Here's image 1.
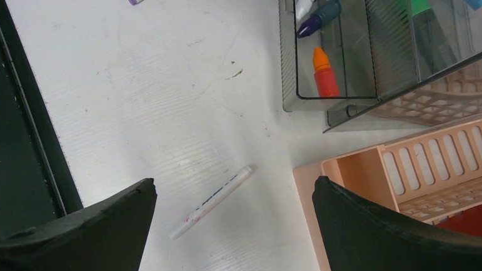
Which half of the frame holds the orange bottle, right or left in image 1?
right
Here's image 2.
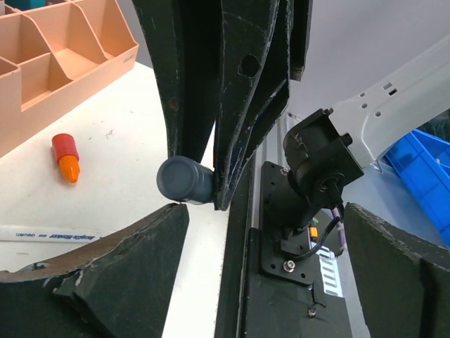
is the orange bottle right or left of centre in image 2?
left
